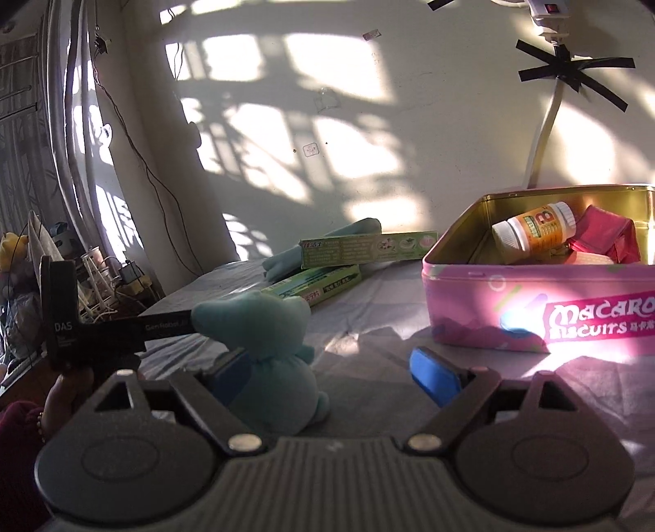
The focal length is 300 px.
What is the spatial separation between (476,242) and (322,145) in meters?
0.349

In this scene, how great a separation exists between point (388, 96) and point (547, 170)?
29.5 cm

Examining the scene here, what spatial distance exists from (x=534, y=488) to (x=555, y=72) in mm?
534

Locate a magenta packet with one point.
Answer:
(606, 242)

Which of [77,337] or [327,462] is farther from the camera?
[77,337]

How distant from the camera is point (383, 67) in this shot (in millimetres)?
424

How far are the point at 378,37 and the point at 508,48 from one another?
0.222 metres

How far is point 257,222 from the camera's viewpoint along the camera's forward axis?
0.729 metres

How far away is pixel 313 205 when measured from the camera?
632 millimetres

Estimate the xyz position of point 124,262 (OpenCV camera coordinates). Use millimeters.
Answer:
(-753, -70, 897)

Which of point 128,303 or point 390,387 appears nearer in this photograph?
point 390,387

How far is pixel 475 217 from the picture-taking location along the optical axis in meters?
0.380

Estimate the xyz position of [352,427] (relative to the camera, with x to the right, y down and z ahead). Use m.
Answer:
(0.012, 0.100, 0.193)

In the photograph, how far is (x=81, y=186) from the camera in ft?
2.842

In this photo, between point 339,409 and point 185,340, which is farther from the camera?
point 185,340

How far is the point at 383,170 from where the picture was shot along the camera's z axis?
52.5 centimetres

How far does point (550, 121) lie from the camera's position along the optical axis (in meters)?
0.340

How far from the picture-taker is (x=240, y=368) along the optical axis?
11.4cm
